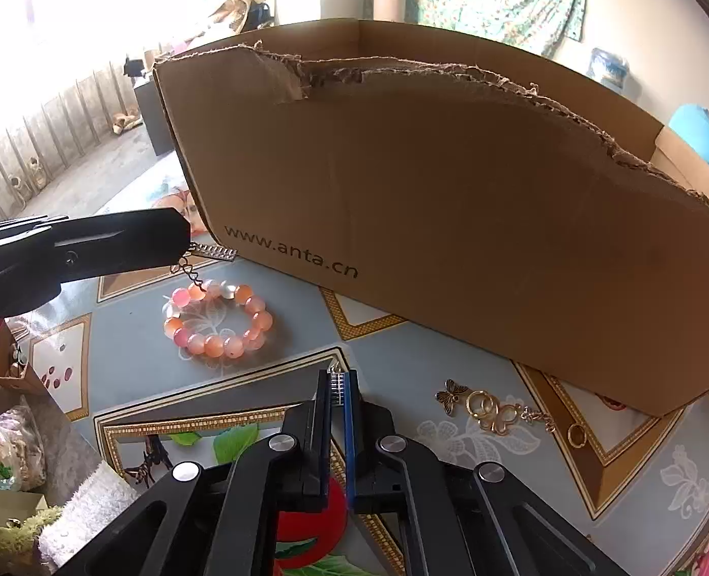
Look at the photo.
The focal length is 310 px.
Question: I'm checking: the point at <497, 401> further than 6.5 centimetres from the camera?
Answer: yes

Question: I'm checking: the point at <359, 302> further than 6.5 centimetres from the camera?
Answer: yes

Question: I'm checking: the point at <455, 502> further than 10 centimetres from the camera?
Answer: no

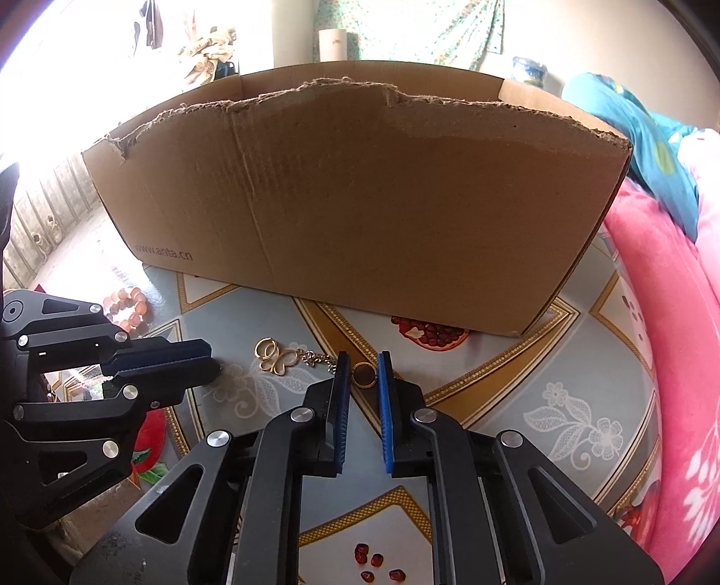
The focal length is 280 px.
Question: I'm checking: the point at <534, 157> further than 3.2 centimetres from the camera?
Answer: yes

Question: I'm checking: the point at <156, 163> further than 6 centimetres from the camera?
Answer: yes

Question: I'm checking: the point at <442, 344> further than 30 centimetres from the camera?
Answer: no

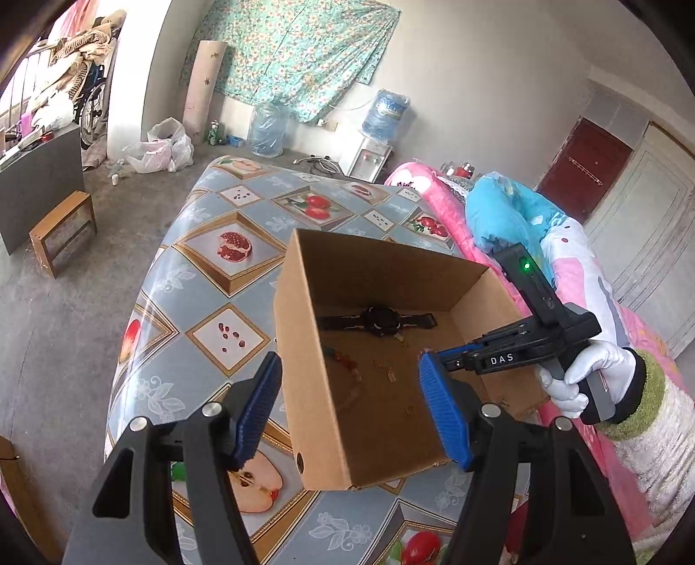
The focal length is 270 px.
Question: I'm checking: the point at <409, 345> further than 22 centimetres from the camera?
Answer: yes

Question: I'm checking: the point at <458, 276> further than 20 centimetres from the camera?
Answer: yes

Question: I'm checking: the point at <538, 405> further than 61 centimetres from the camera?
Answer: no

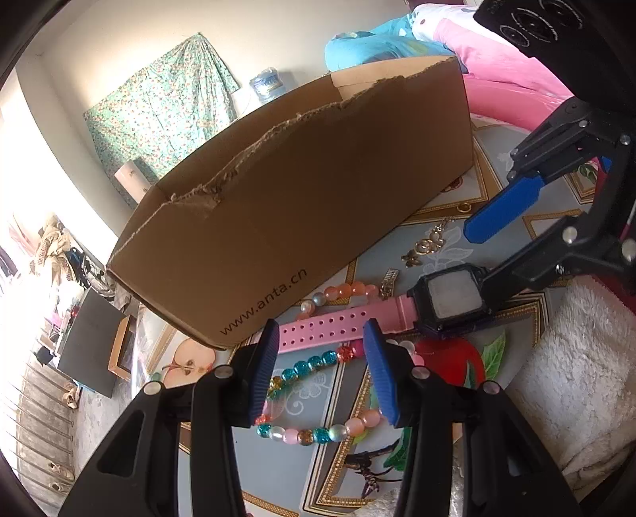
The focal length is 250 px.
Question: I'm checking: the point at <299, 195> further than 6 centimetres from the camera?
Answer: yes

Question: I'm checking: the point at <299, 436> further than 8 centimetres from the camera?
Answer: yes

Question: I'm checking: the point at <172, 270> further than 8 centimetres from the camera?
Answer: yes

